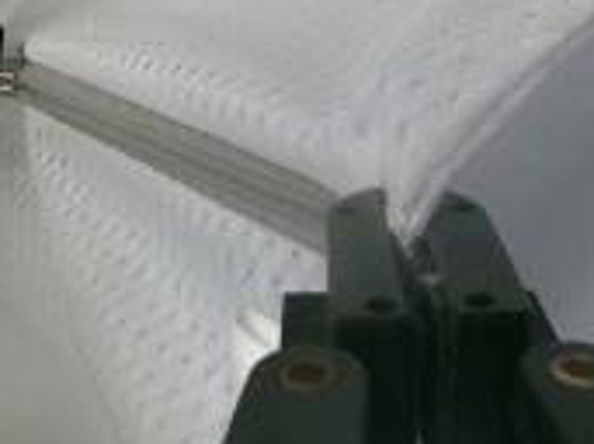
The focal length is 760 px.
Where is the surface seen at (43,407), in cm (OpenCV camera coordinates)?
(-8.2, 6.0, 25.1)

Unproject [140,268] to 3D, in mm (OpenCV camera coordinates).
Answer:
(-44, 13, 216)

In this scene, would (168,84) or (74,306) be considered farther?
(74,306)

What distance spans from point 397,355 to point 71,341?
189 mm

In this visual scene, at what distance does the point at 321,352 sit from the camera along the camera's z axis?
0.073 metres

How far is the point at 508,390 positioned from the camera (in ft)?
0.254

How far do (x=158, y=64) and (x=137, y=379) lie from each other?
90 mm

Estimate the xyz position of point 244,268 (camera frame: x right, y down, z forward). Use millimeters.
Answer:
(-12, 11, 180)

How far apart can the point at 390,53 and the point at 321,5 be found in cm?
4.6

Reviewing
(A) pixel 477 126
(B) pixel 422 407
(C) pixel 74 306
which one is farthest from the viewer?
(C) pixel 74 306

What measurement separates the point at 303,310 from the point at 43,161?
0.219 metres

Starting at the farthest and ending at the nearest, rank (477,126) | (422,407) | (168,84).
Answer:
(168,84)
(477,126)
(422,407)

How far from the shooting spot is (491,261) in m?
0.087

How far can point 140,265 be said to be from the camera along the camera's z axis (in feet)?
0.711

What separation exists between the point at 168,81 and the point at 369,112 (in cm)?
7.5

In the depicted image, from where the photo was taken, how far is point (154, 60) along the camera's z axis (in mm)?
224

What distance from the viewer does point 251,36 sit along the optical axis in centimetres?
22.7

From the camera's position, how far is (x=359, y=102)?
16.6cm

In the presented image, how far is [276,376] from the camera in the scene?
7.1 centimetres

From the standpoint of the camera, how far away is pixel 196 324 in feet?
0.633

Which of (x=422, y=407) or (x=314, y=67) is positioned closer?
(x=422, y=407)

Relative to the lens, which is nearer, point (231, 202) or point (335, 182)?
point (335, 182)

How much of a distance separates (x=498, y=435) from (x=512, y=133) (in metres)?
0.095
